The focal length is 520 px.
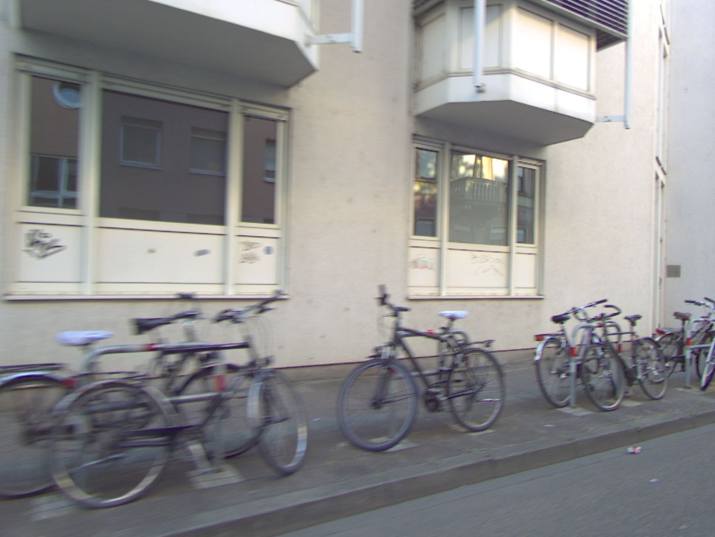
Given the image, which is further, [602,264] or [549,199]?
[602,264]

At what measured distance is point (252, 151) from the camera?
29.4 feet

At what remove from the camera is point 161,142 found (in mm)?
16772

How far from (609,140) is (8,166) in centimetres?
916

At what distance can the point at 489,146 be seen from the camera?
25.8 feet

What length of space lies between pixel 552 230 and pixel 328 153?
4.30 meters

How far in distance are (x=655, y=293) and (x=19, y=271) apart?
40.8ft

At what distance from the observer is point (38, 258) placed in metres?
4.74

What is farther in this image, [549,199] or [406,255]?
[549,199]

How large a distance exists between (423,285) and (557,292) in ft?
9.28

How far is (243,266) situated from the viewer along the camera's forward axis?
231 inches

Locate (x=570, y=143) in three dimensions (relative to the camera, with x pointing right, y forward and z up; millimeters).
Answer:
(3552, 8828, 2010)

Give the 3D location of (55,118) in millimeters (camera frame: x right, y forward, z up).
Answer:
(-4741, 7960, 2254)

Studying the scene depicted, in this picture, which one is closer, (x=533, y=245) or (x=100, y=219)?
(x=100, y=219)

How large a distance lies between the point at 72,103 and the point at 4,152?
728 millimetres

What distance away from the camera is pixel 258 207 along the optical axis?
8.64 meters

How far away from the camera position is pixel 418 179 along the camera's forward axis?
12.1m

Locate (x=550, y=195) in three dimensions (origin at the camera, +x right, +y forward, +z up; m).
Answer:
(3.12, 8.55, 1.13)

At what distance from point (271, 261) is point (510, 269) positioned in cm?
402

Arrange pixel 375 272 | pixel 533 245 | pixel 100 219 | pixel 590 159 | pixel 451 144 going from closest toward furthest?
pixel 100 219
pixel 375 272
pixel 451 144
pixel 533 245
pixel 590 159

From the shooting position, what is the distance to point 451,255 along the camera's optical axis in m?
7.56

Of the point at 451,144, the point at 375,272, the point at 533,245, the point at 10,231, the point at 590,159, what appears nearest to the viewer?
the point at 10,231

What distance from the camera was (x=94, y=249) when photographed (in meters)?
5.01
